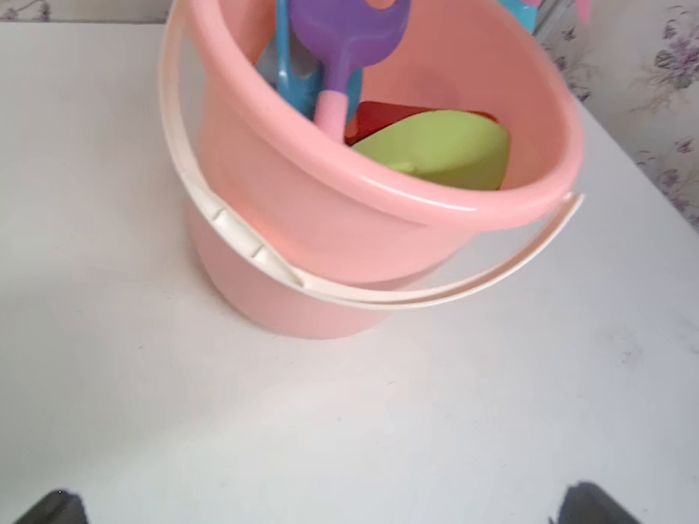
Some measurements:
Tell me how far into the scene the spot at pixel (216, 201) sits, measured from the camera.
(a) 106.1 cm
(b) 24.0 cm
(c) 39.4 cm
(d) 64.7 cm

(b)

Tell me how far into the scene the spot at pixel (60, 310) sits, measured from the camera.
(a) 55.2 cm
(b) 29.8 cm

(b)

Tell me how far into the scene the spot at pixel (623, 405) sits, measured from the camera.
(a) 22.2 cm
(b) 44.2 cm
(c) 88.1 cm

(b)

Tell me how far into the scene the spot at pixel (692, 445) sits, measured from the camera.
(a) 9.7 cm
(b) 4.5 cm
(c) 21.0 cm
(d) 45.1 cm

(d)

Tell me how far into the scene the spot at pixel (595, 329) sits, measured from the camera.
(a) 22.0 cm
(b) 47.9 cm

(b)

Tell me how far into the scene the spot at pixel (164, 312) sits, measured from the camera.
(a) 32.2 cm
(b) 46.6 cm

(a)

